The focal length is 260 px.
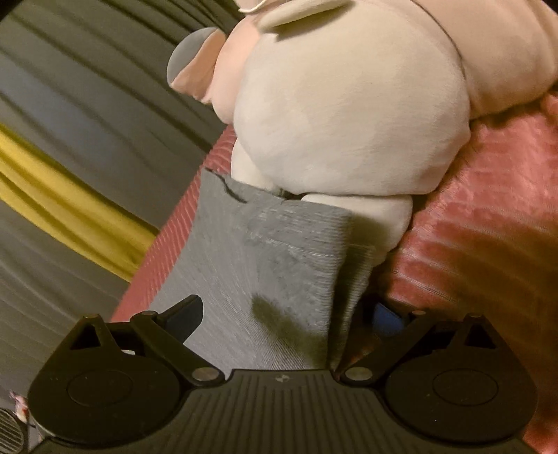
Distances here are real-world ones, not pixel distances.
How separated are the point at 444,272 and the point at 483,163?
7.2 cm

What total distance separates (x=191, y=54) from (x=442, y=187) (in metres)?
0.340

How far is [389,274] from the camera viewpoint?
136mm

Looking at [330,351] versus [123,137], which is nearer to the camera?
[330,351]

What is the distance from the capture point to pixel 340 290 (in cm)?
11.9

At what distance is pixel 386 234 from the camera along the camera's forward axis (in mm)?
127

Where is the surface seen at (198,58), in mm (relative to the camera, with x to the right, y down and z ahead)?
(-115, -239, 275)

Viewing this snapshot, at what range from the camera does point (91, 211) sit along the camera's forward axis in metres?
1.011

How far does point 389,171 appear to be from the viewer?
0.337 feet

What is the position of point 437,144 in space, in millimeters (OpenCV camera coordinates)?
(67, -40, 94)

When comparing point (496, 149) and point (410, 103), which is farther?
point (496, 149)

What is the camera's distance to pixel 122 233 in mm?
1138

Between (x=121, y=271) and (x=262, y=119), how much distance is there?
4.498ft

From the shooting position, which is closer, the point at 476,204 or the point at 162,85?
the point at 476,204

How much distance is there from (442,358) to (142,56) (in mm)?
1445

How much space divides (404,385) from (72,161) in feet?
4.496

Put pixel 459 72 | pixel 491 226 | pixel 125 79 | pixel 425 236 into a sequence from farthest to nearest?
pixel 125 79, pixel 425 236, pixel 491 226, pixel 459 72

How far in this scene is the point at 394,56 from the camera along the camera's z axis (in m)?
0.077

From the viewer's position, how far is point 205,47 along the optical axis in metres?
0.270

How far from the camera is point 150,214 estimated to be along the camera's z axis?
118.2 cm

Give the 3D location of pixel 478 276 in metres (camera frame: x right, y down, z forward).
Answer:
(0.093, 0.019, 0.099)

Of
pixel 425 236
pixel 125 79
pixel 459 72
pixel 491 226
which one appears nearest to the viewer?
pixel 459 72

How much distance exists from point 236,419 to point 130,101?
1348mm
